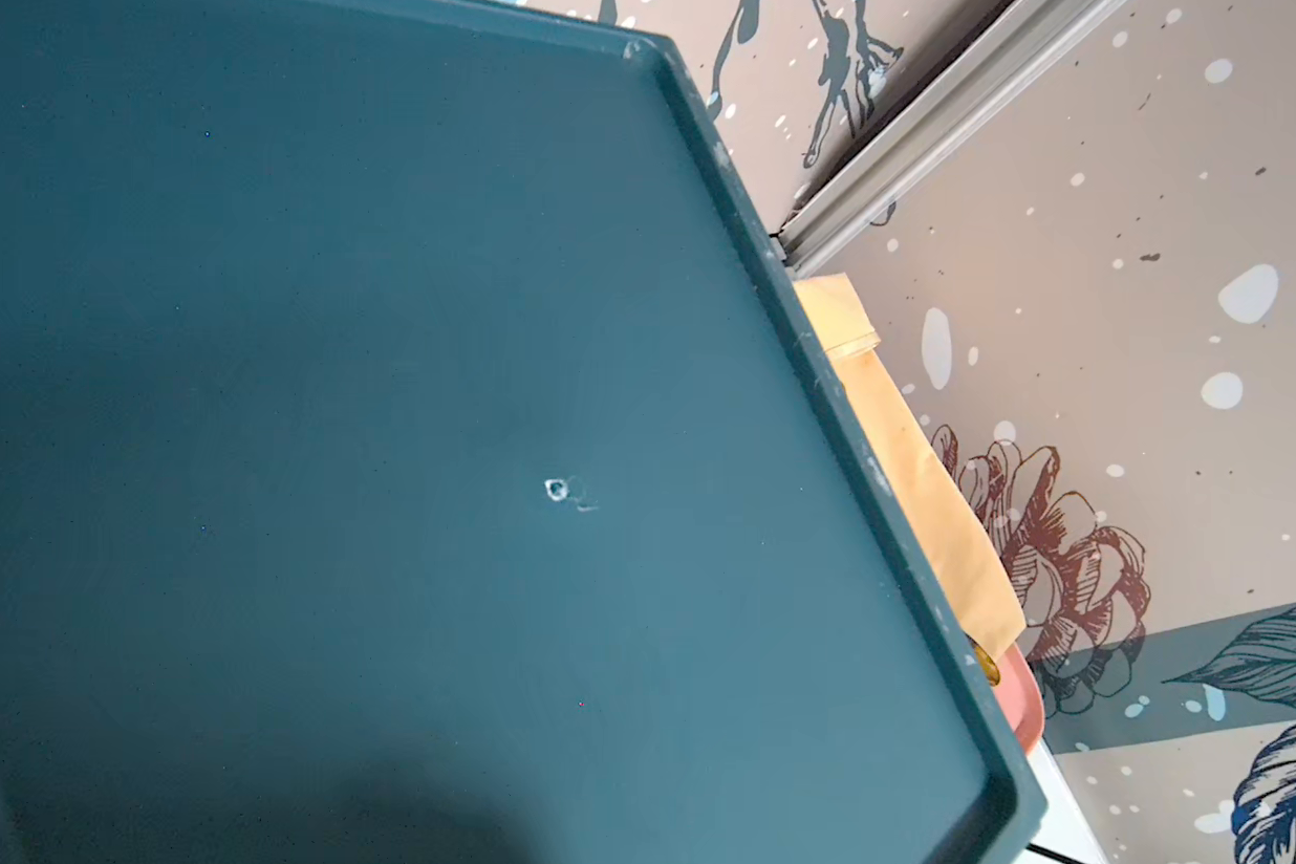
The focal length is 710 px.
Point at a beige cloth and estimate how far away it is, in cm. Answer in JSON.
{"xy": [959, 549], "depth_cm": 56.6}
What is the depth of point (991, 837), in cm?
14.9
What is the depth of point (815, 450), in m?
0.17
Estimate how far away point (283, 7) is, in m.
0.12
